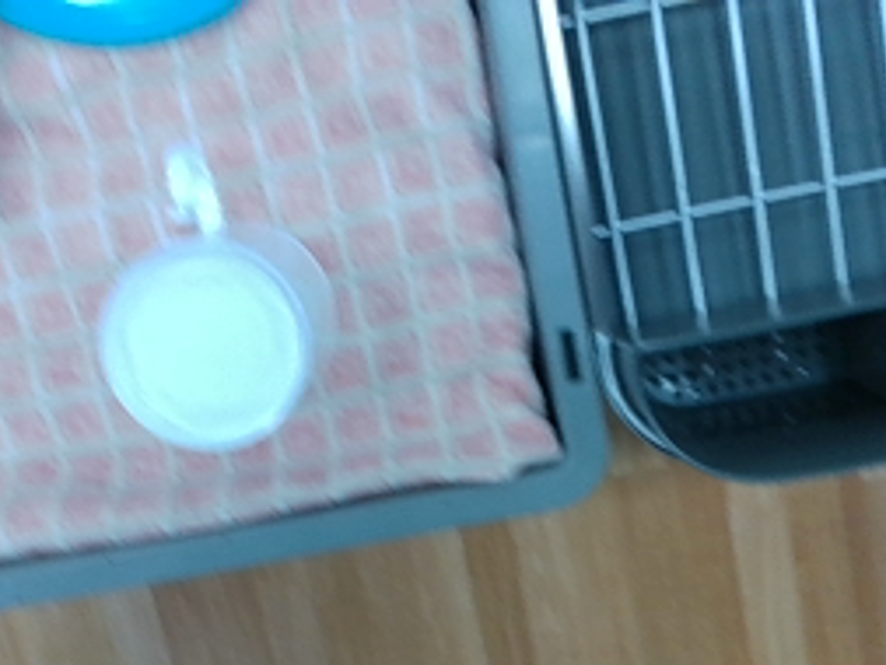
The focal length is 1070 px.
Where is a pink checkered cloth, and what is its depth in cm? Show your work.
Location: (337, 117)
Edge pixels: (157, 48), (237, 521)
Apparent size = √((237 - 157)² + (521 - 48)²) = 480 px
Real size ≈ 18.1 cm
Distance = focal length × real size / apparent size = 1070 × 18.1 / 480 = 40.3 cm
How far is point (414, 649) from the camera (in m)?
0.56
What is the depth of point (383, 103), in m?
0.40
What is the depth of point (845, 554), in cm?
53.9
